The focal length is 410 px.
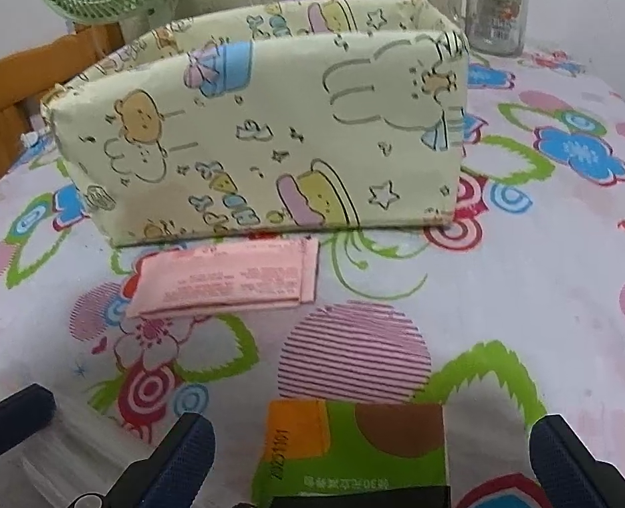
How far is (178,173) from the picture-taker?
7.05 inches

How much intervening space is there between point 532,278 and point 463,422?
8.0cm

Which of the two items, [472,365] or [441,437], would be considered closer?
[441,437]

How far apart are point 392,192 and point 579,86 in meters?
0.350

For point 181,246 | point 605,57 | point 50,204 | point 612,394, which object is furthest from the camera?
point 605,57

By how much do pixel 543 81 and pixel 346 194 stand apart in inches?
13.03

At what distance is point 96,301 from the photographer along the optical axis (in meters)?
0.196

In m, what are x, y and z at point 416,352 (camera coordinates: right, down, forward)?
(0.039, 0.037, 0.148)

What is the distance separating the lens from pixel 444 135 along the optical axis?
160mm

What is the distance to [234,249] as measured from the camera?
19.1cm

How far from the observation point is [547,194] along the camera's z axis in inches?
8.33

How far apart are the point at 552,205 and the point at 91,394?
25.4 centimetres

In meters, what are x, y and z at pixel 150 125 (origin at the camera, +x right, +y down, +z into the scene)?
(-0.070, -0.056, 0.162)

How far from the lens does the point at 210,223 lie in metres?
0.202

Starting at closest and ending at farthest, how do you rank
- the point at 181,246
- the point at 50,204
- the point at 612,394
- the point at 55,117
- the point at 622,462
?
1. the point at 622,462
2. the point at 612,394
3. the point at 55,117
4. the point at 181,246
5. the point at 50,204

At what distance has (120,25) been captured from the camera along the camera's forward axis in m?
0.588

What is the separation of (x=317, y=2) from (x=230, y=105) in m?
0.154

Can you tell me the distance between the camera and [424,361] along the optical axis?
0.144 metres

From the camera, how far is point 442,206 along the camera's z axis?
18.2 centimetres

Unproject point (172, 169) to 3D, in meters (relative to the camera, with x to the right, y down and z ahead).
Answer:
(-0.064, -0.039, 0.178)

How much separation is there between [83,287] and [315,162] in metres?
0.146

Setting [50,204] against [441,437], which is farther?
[50,204]

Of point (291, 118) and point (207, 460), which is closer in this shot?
point (207, 460)
